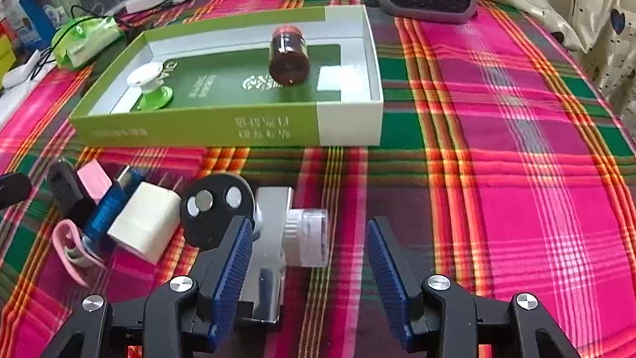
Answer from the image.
Operator: Is the brown bottle at (290,66) more than 7 cm in width?
(A) Yes (B) No
Robot: B
Operator: Taking depth into account, what's the distance between the brown bottle at (290,66) and the box at (226,114)?
(A) 2.4 cm (B) 1.4 cm (C) 4.1 cm (D) 7.2 cm
Robot: D
Operator: Could you check which is nearer to the camera, the box at (226,114) or the brown bottle at (290,66)?
(A) the brown bottle (B) the box
Robot: B
